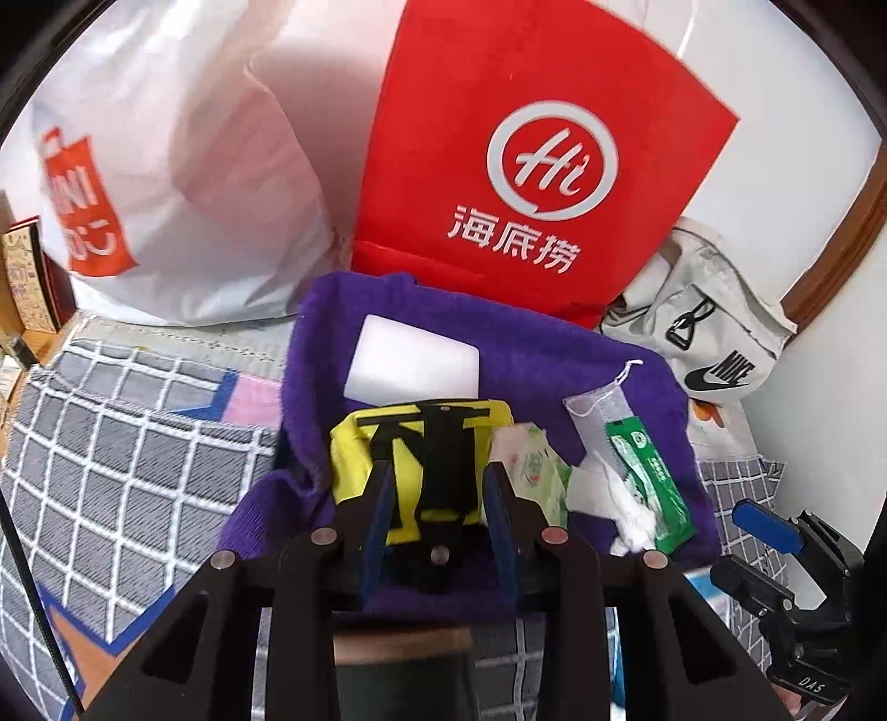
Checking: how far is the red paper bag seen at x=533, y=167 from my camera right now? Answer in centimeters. 17.5
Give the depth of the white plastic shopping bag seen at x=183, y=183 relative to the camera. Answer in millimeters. 100
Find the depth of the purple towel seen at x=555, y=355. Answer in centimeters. 28.6
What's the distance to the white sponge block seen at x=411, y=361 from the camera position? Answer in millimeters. 205
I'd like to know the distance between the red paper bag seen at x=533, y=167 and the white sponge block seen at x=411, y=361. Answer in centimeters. 14.6
